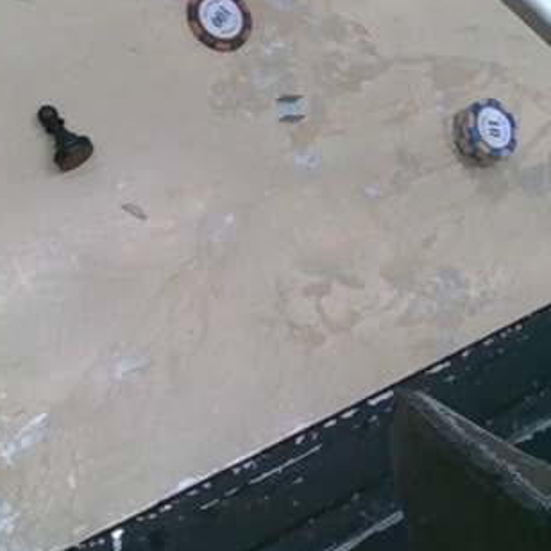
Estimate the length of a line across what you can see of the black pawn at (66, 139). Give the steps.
Actual size ≈ 3.4 cm
Edge pixels: (50, 106), (80, 166)
Size in pixels = √((80 − 50)² + (166 − 106)²) = 67 px
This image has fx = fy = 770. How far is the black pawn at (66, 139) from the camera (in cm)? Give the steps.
Depth = focal length × actual size ÷ size in pixels = 770 × 3.4 ÷ 67 = 39.1 cm
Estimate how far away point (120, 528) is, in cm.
36.7
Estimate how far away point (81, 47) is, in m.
0.404
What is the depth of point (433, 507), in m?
0.122
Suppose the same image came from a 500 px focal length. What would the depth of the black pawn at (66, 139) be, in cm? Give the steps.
Depth = focal length × actual size ÷ size in pixels = 500 × 3.4 ÷ 67 = 25.4 cm
